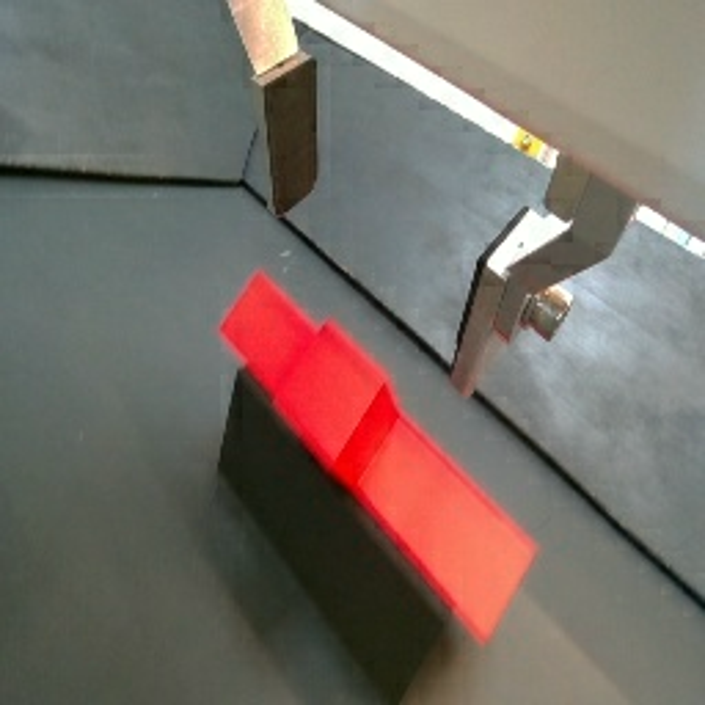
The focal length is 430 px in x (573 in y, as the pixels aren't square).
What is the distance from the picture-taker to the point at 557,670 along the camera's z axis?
217 millimetres

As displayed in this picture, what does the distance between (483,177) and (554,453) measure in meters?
0.223

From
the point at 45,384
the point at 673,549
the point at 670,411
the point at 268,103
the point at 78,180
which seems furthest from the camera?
the point at 78,180

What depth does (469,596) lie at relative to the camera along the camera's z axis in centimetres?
15.3

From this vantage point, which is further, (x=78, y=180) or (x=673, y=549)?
(x=78, y=180)

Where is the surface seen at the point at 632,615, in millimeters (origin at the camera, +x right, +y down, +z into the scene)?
(179, 122, 266)

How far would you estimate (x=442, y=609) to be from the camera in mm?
153

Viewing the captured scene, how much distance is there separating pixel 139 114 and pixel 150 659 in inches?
15.43

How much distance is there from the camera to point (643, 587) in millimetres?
288

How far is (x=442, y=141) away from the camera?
1.549 ft

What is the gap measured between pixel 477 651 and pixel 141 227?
342 millimetres

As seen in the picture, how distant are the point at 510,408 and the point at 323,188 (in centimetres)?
27.0

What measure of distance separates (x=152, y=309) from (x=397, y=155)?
0.302 metres

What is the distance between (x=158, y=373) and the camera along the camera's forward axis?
10.04 inches

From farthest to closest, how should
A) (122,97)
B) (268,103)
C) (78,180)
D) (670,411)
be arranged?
(122,97)
(78,180)
(670,411)
(268,103)

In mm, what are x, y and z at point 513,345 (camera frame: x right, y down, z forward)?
(150, -7, 382)

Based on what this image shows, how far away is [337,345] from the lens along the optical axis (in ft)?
0.517

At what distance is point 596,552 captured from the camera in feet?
0.971

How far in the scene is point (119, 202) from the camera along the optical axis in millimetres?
381

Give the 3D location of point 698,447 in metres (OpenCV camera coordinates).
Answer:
(0.270, 0.053, 0.326)

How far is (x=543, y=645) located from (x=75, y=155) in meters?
0.442

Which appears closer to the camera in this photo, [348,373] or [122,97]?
[348,373]

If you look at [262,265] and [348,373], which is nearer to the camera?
[348,373]
